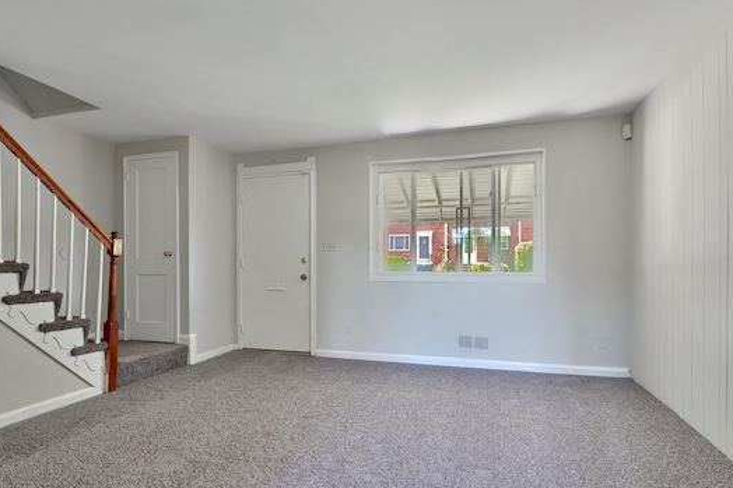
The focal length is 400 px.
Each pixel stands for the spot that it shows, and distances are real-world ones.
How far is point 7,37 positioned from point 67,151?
6.27 ft

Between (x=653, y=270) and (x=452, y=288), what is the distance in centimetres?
164

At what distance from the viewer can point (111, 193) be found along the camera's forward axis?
430cm

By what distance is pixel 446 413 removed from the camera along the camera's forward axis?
9.10ft

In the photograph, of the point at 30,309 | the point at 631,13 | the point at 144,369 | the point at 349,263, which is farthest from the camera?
the point at 349,263

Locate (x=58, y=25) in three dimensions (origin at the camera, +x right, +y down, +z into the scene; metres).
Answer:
(-1.68, -1.19, 2.13)

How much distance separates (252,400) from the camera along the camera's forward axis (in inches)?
117

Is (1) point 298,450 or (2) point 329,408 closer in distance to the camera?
(1) point 298,450

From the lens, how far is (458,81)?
2.88 m

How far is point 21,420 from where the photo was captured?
101 inches

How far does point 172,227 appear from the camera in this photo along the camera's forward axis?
407cm

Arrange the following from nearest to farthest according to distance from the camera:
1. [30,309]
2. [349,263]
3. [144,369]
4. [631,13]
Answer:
[631,13] < [30,309] < [144,369] < [349,263]

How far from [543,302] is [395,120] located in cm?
219

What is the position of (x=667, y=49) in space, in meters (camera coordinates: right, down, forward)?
(1.84, -1.18, 2.50)

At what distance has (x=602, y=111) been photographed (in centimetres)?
351

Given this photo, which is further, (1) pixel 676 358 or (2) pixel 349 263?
(2) pixel 349 263

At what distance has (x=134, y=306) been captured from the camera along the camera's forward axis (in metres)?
4.18

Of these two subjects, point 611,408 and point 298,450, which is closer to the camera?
point 298,450

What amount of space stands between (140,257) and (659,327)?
4779mm

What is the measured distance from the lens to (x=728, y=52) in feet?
7.07

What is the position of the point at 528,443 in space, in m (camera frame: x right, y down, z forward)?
(0.93, 1.16, 2.32)

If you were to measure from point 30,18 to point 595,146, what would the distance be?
13.7ft

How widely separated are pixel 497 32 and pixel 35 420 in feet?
12.5
